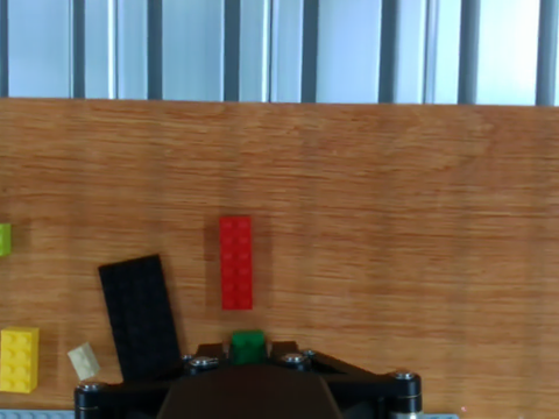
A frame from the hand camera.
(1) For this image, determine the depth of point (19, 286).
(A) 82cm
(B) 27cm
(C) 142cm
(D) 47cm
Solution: B
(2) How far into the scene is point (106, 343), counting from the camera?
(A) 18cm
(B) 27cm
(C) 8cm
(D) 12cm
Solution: B
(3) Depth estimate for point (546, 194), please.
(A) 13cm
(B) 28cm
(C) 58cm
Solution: B
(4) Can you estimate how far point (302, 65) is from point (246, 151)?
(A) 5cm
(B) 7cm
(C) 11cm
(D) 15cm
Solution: A
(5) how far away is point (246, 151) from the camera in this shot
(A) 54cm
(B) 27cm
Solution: B
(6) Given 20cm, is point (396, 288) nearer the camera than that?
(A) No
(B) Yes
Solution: A
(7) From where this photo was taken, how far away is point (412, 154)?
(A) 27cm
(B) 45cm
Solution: A
